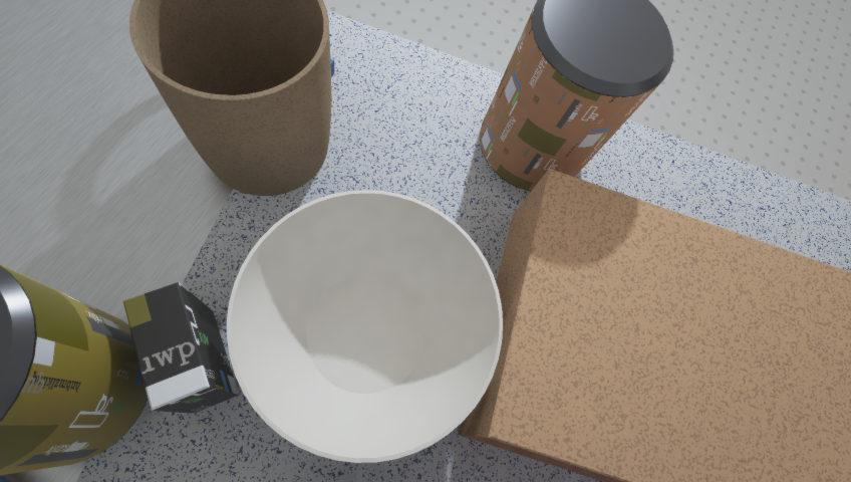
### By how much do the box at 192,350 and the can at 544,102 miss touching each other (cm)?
19.1 cm

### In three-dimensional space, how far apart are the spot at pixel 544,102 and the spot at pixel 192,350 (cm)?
20.2 cm

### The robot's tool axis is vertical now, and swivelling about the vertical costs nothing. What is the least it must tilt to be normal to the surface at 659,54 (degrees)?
0°

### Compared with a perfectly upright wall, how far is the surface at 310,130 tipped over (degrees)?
1°

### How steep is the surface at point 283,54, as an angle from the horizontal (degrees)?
87°

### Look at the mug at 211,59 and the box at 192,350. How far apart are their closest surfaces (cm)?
6.9 cm

